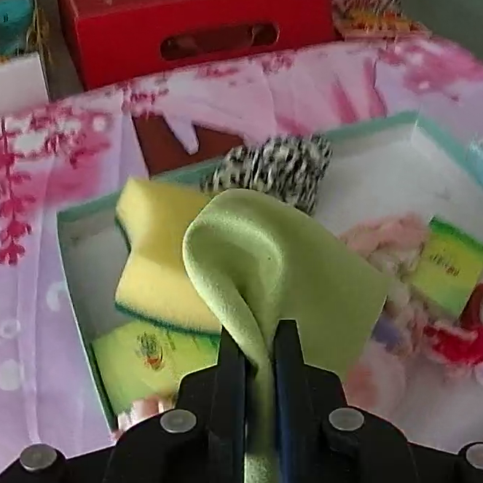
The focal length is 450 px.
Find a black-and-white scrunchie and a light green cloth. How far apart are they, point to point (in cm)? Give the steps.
Black-and-white scrunchie: pixel (273, 167), depth ≈ 26.0 cm
Light green cloth: pixel (277, 265), depth ≈ 11.6 cm
Difference across the image ≈ 4.3 cm
Depth difference = 26.0 - 11.6 = 14.4 cm
Total distance = √(difference across the image² + depth difference²) = √(4.3² + 14.4²) = 15.0 cm
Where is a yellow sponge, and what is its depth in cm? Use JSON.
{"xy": [153, 258], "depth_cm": 17.6}
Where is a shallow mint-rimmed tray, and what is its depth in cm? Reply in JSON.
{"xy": [430, 127], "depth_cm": 34.1}
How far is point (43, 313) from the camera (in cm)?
24.0
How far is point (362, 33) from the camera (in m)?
0.597
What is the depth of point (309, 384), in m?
0.090
